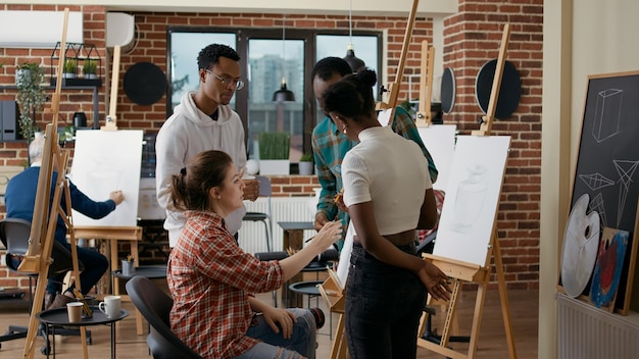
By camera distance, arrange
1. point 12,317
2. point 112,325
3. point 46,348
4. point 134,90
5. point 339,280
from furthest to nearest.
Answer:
point 134,90 → point 12,317 → point 46,348 → point 112,325 → point 339,280

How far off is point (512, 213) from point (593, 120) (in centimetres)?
362

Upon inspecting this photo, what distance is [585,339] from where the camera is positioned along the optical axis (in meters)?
3.75

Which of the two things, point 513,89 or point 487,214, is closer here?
point 487,214

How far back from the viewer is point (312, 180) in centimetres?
837

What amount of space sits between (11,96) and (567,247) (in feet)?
17.2

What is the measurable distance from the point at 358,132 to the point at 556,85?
198 centimetres

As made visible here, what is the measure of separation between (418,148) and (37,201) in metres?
2.41

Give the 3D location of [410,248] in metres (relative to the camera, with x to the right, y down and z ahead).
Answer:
(0.28, 0.21, 2.57)

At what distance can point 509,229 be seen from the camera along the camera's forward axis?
24.3 ft

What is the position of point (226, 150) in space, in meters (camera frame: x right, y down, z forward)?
(-0.41, -0.13, 3.67)

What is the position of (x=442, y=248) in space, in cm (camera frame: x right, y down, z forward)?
(72, 40, 491)

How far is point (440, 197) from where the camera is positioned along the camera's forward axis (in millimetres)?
5922

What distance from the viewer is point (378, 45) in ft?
28.0

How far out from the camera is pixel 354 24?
8398 millimetres

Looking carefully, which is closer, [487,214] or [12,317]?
[487,214]

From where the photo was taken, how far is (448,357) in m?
4.88

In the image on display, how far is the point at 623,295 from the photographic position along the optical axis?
11.5 feet

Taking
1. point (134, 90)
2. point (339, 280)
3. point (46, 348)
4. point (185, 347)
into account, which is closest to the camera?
point (185, 347)

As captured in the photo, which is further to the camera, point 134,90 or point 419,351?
point 134,90

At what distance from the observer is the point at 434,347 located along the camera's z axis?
15.3ft

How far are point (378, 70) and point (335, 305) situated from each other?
5.56m

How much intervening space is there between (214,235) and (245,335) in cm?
37
